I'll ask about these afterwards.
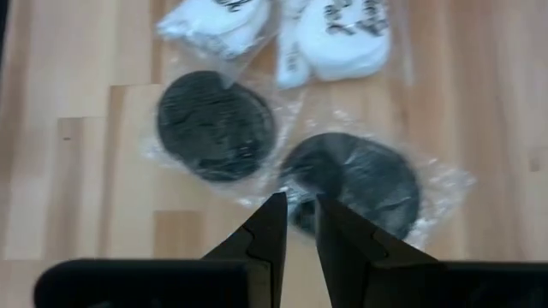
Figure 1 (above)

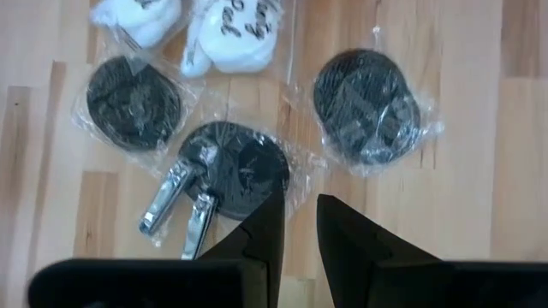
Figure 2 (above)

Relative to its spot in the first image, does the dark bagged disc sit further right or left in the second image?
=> right
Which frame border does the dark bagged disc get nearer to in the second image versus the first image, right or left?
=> right
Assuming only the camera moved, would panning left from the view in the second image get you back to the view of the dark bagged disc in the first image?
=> no
